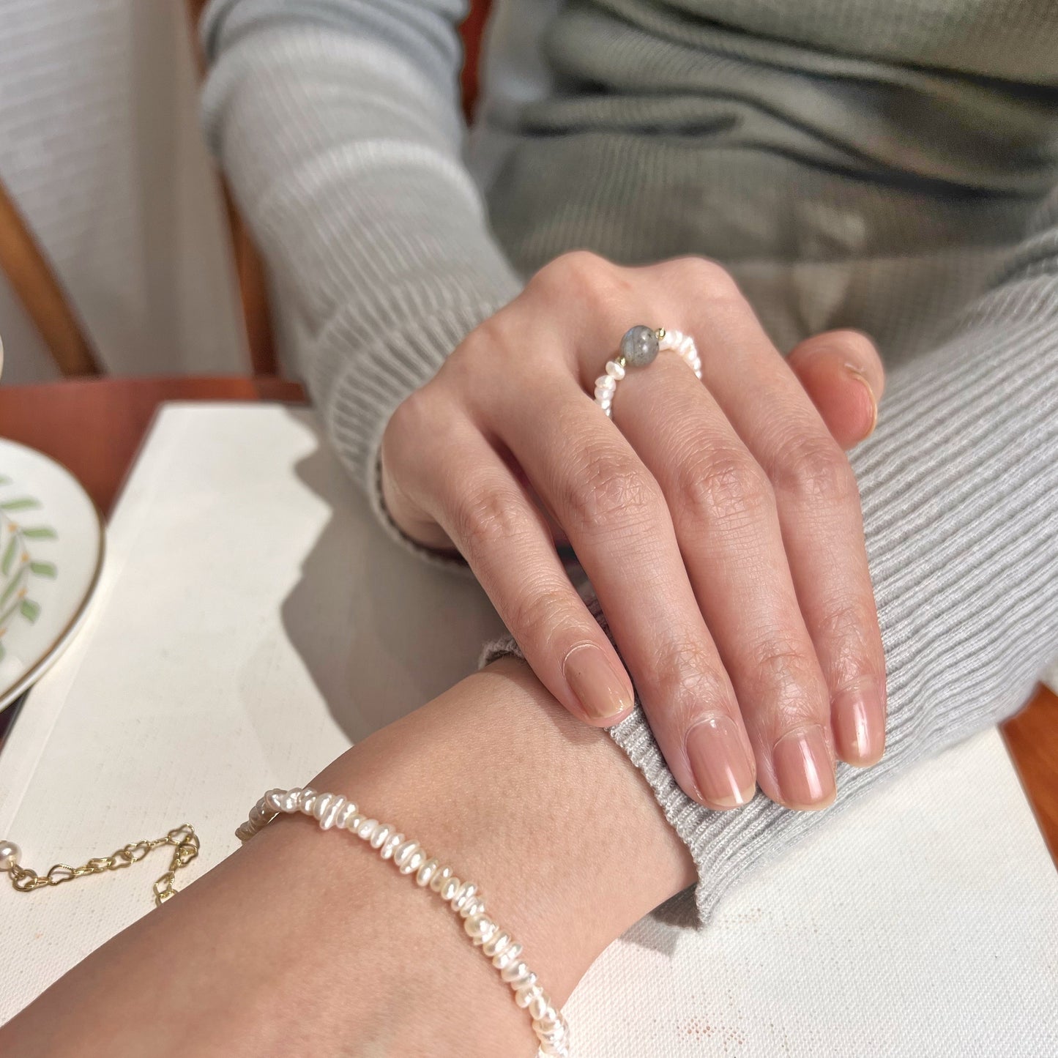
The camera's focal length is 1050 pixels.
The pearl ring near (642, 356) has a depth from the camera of 19 cm.
